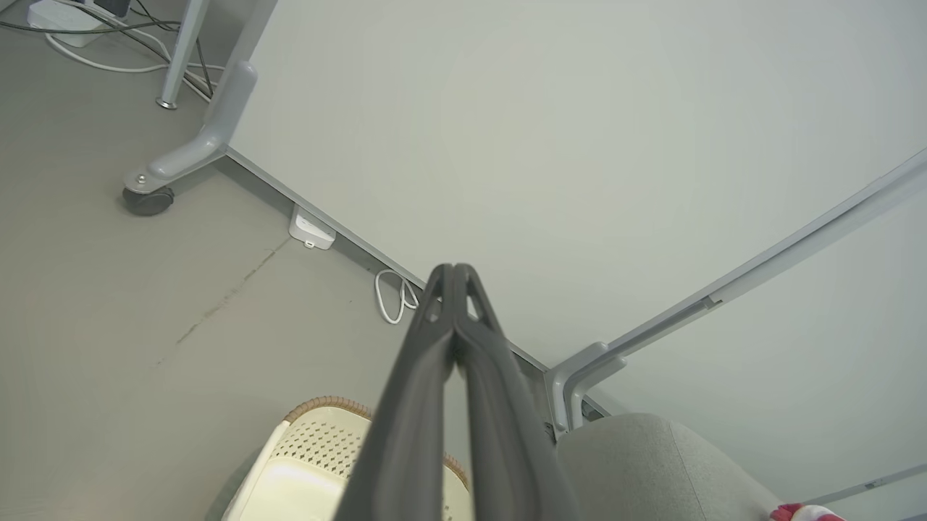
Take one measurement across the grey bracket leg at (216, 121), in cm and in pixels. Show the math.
Real span ≈ 25.7 cm
Edge pixels: (145, 193), (256, 83)
Span in pixels = √((256 - 145)² + (193 - 83)²) = 156 px
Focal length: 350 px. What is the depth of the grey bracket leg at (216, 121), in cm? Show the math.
Depth = focal length × real span / span in pixels = 350 × 25.7 / 156 = 57.7 cm
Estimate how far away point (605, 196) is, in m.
0.670
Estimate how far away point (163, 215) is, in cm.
58.3
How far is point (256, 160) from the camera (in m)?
0.688
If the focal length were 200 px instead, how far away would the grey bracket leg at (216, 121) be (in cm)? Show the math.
Depth = focal length × real span / span in pixels = 200 × 25.7 / 156 = 32.9 cm
